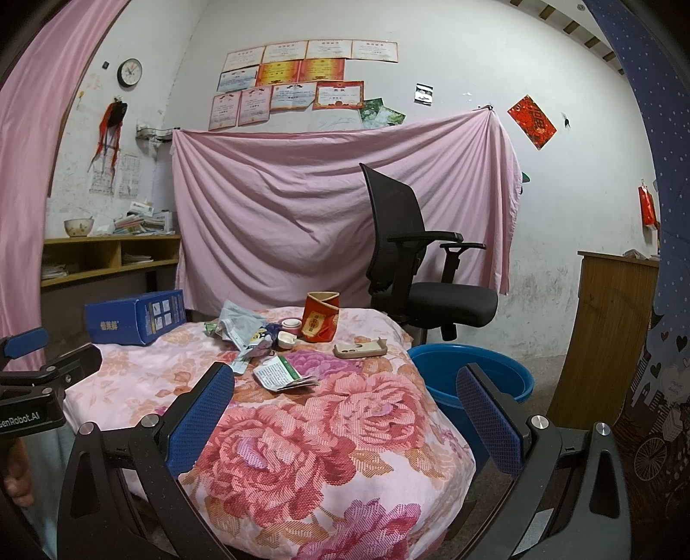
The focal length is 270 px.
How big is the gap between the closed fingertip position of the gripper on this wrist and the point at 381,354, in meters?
0.256

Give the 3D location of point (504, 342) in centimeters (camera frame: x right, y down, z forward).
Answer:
(99.6, 33.7, 138.4)

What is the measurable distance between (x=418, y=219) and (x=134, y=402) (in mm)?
1219

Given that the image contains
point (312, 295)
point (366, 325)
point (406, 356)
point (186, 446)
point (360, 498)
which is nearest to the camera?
point (186, 446)

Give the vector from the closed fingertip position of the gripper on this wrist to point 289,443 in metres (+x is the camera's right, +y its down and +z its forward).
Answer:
(-0.044, 0.093, 0.060)

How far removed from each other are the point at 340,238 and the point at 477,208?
74.9 cm

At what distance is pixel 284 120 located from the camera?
4.073 feet

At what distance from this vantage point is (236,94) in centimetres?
121.5

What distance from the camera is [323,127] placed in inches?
48.94

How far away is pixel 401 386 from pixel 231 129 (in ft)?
5.201

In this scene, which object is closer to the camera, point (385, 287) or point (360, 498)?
point (360, 498)

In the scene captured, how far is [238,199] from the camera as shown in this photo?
49.17 inches

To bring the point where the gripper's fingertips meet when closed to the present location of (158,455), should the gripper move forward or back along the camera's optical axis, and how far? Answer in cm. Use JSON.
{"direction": "back", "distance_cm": 8.3}

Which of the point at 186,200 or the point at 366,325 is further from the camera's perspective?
the point at 186,200

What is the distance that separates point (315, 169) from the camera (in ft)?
4.062

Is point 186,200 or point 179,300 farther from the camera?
point 186,200

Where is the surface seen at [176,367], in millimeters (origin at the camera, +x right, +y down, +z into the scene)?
(-232, 112, 308)

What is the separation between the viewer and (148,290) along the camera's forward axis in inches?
54.19

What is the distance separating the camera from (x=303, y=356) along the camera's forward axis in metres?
0.361

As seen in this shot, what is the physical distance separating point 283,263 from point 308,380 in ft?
3.493

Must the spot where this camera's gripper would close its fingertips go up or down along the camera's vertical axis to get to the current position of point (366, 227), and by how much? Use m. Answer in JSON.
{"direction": "up", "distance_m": 0.328}

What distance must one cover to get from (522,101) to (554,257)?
1.077 meters

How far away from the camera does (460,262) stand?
1279 millimetres

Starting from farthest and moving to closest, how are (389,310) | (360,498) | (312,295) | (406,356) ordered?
1. (389,310)
2. (312,295)
3. (406,356)
4. (360,498)

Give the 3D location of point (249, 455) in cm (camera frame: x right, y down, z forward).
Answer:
(-7.3, 13.4, 17.1)

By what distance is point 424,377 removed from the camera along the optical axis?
1.742 feet

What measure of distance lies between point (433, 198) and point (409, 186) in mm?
142
